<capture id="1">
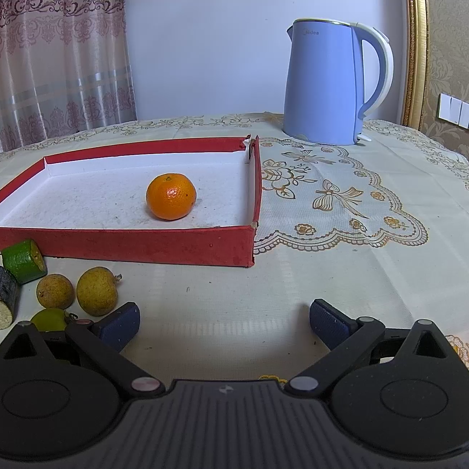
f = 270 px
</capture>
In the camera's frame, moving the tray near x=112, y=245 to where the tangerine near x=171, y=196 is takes 0.034 m right, 0.039 m up and 0.037 m forward.
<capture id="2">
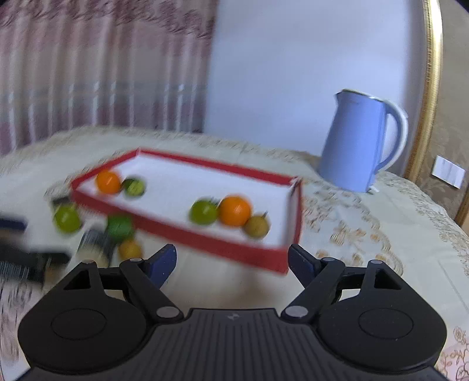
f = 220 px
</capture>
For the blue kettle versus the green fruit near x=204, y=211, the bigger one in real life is the blue kettle.
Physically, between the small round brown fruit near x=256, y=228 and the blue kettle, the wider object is the blue kettle.
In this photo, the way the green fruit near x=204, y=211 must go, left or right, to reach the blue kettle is right.
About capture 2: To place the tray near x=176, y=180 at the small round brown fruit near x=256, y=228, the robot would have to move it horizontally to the right in the image.
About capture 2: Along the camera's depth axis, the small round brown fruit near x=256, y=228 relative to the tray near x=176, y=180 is closer.
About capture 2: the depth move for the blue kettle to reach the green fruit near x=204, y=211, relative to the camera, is closer
